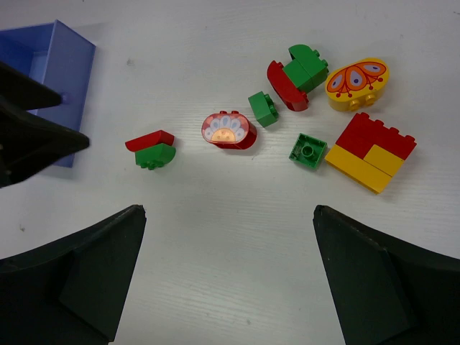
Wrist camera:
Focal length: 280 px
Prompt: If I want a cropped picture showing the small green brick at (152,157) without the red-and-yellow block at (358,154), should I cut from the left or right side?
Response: right

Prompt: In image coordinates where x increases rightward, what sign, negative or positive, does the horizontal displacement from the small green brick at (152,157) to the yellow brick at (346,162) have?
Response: positive

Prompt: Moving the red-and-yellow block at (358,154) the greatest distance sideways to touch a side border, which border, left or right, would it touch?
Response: left

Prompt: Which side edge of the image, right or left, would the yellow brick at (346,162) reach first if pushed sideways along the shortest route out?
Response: right

